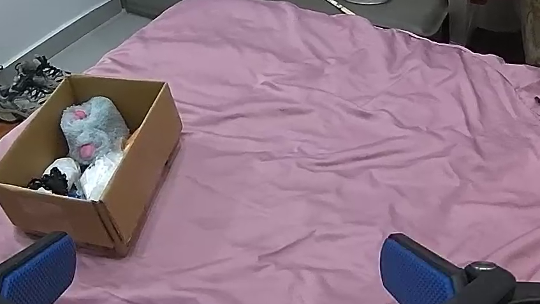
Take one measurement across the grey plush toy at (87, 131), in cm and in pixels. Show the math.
Real size ~ 7.7 cm
Opposite edges: (67, 142), (120, 115)
Size in the image = sqrt((120 - 67)**2 + (142 - 115)**2) = 59 px
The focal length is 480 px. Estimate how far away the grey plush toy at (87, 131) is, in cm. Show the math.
Distance from the camera = focal length * real size / size in the image = 480 * 7.7 / 59 = 62.6 cm
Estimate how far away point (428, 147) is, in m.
0.559
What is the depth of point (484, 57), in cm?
68.2
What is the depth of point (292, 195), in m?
0.533
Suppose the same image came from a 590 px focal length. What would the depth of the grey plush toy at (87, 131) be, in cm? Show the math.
Distance from the camera = focal length * real size / size in the image = 590 * 7.7 / 59 = 77.0 cm
